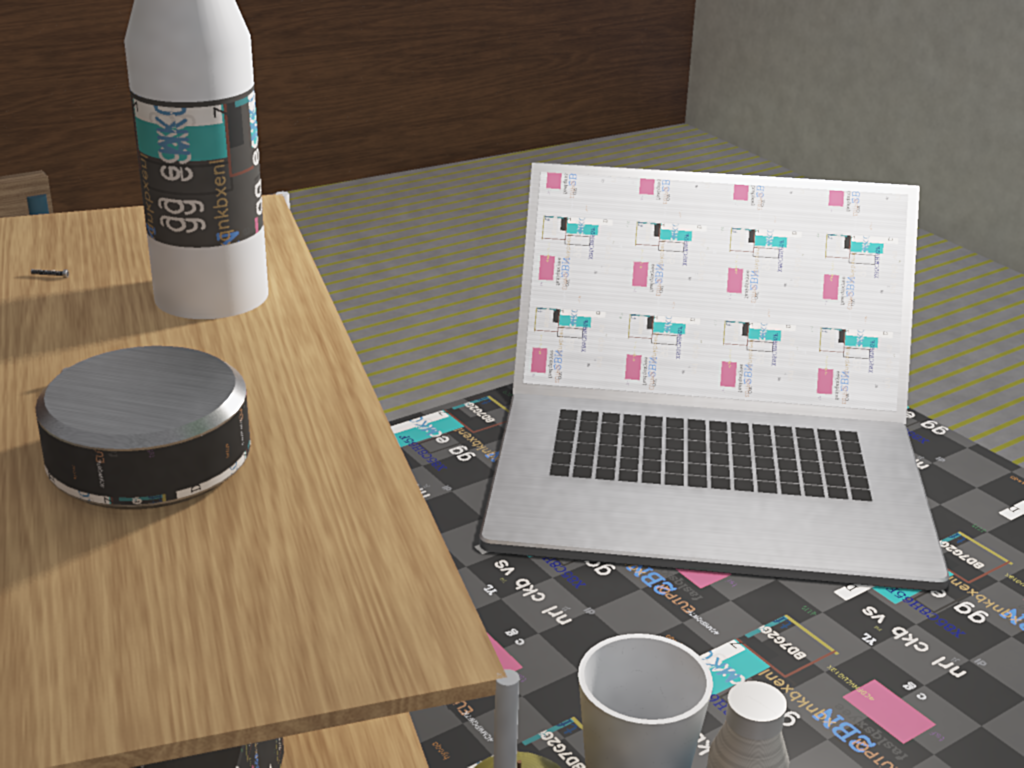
Between the laptop at (716, 379) and the can at (143, 427), the one more in the foreground is the can.
distance from the can at (143, 427) to the laptop at (716, 379) is roughly 761 millimeters
The camera's distance to point (638, 334) comes out to 1217 millimeters.
Point (433, 86) has a depth from the camera of 4392 millimeters.
The camera is separated from point (622, 324) by 1219 millimeters.
Of point (237, 742) and point (441, 419), the more distant from the viewpoint is point (441, 419).
The photo places point (579, 459) at a depth of 1120 millimeters.
